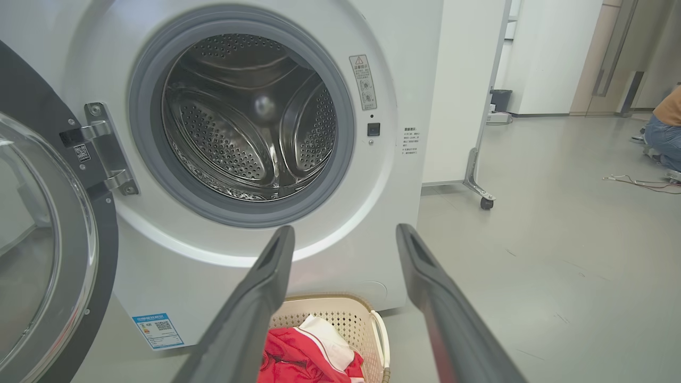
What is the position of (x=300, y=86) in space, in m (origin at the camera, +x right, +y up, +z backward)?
(-0.065, 0.186, -0.413)

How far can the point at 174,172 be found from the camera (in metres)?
0.406

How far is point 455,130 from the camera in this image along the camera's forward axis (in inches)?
41.85

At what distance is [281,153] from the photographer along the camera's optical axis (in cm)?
46.3

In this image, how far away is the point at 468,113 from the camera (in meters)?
1.032

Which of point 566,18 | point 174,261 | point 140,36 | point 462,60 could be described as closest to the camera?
point 140,36

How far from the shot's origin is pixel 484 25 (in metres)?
0.874

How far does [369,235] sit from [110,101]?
0.471m

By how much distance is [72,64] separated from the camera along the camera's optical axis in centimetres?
31.0

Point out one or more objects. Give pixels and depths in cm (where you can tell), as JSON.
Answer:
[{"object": "person", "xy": [665, 128]}, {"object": "door", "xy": [101, 250], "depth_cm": 32.1}]

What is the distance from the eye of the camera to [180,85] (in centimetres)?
39.0

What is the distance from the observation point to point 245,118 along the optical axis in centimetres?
43.4

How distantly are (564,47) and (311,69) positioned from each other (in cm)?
299.5

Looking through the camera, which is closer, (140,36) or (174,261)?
(140,36)

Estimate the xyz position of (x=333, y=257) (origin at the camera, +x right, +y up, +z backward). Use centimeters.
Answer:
(-1.6, -11.0, -53.0)

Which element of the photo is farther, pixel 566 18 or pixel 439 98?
pixel 566 18

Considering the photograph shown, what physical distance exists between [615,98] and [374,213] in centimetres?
361.0

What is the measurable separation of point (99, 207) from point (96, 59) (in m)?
0.199
